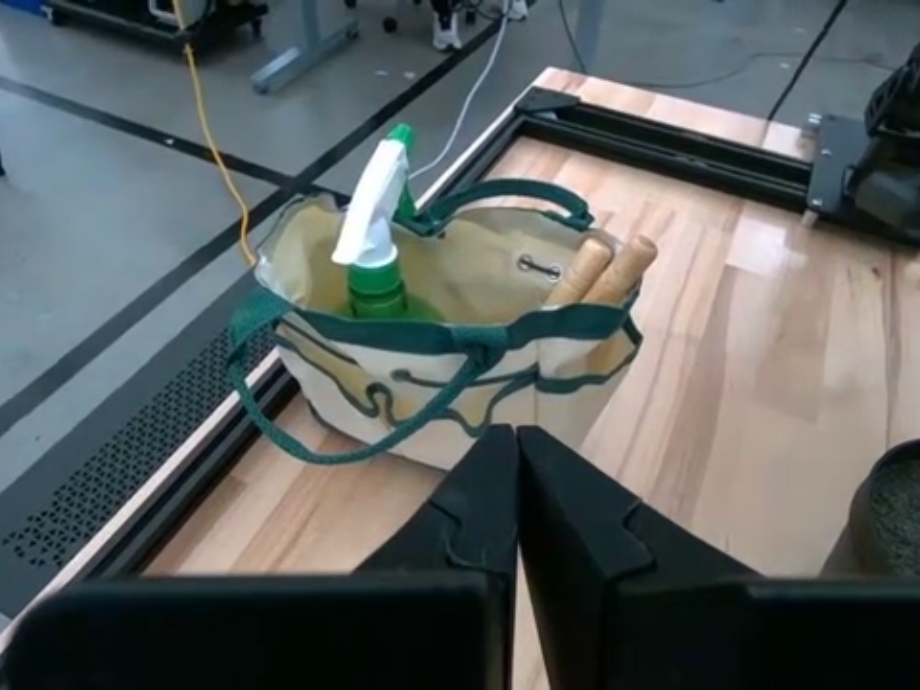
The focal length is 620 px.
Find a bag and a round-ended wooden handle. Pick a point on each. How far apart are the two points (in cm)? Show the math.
Bag: pixel (407, 382), depth ≈ 31.0 cm
Round-ended wooden handle: pixel (595, 255), depth ≈ 33.6 cm
Offset across the image ≈ 12.0 cm
Depth offset = 33.6 - 31.0 = 2.6 cm
Total distance = √(offset across the image² + depth offset²) = √(12.0² + 2.6²) = 12.3 cm
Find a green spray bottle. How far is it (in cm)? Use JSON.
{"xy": [382, 299], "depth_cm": 35.6}
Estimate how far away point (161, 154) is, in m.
2.152
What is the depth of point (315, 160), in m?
2.180
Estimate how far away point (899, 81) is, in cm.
51.7
